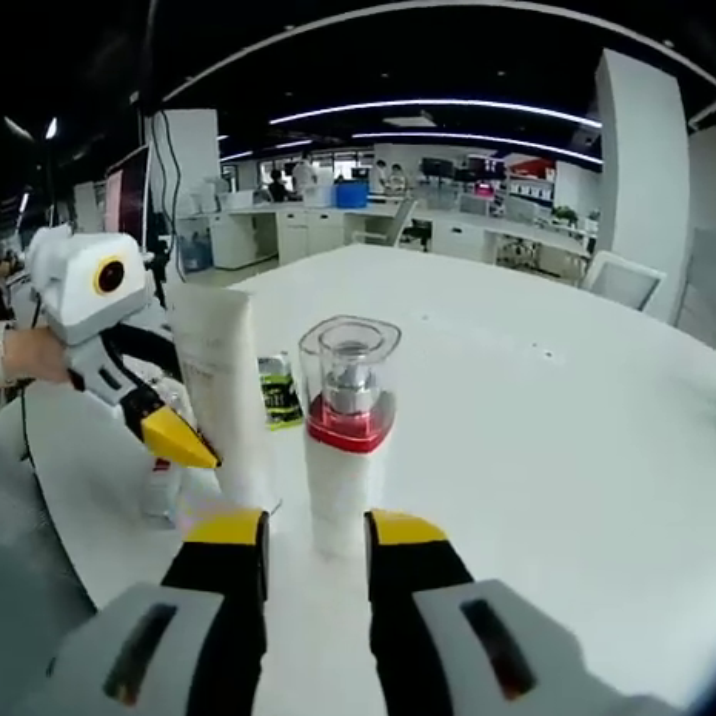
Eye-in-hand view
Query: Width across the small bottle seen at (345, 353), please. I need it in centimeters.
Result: I'd estimate 4.1 centimetres.
